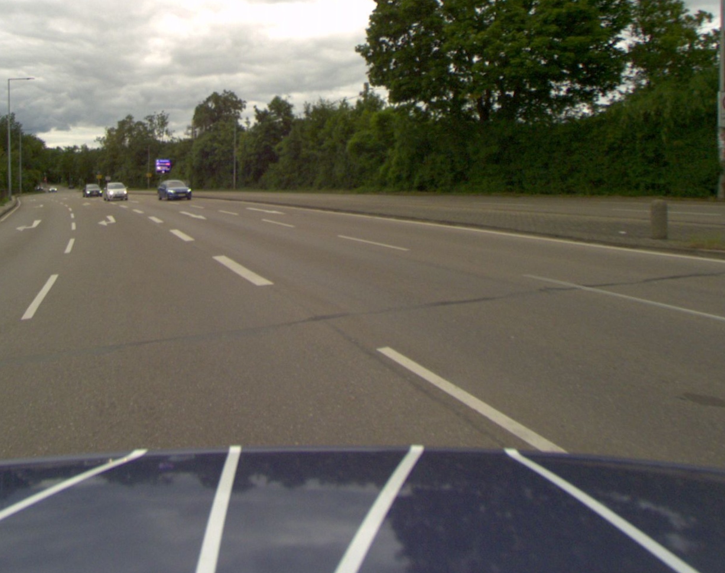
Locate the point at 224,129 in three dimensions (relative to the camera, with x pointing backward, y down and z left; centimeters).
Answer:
(-5990, -1814, 1632)

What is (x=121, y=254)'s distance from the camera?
11.5 meters

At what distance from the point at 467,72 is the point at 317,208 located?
1019cm

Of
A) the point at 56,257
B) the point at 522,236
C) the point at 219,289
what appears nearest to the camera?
the point at 219,289

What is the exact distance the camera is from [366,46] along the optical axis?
2792 cm

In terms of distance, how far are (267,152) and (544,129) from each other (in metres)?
33.0

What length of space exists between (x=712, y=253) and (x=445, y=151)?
78.1 feet

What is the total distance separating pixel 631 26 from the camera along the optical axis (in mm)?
23545

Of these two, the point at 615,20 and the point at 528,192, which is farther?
the point at 528,192

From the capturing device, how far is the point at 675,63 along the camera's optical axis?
2356cm

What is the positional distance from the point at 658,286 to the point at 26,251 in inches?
494

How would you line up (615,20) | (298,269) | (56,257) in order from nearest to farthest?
1. (298,269)
2. (56,257)
3. (615,20)

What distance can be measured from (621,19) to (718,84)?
14.3ft

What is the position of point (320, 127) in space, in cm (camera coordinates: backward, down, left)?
(-4458, -1329, 364)

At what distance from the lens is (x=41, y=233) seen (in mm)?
15901

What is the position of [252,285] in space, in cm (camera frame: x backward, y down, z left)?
(-820, -1, 171)

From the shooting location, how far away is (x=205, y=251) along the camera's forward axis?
1158cm

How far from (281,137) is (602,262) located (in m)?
46.8

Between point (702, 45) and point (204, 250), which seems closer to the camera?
point (204, 250)

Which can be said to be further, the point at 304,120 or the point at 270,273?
the point at 304,120

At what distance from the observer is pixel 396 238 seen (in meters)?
13.8

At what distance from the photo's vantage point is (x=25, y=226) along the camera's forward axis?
1821 cm

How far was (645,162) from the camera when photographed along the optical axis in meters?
23.6
